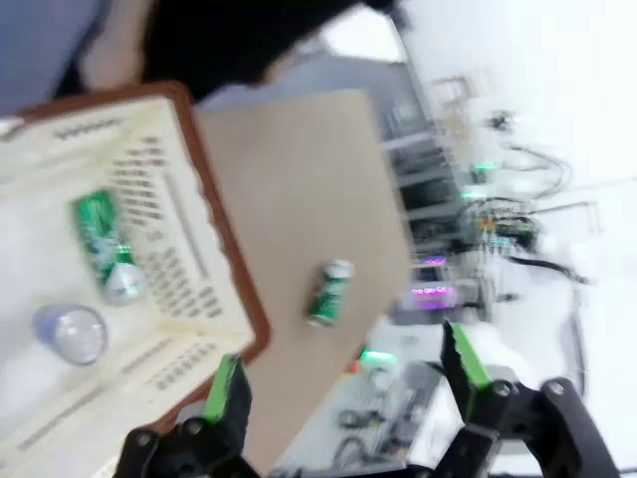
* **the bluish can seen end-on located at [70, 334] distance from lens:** 236 mm
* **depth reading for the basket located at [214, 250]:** 309 mm
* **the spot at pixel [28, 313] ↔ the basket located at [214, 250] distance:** 237 mm
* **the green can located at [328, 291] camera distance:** 688 mm
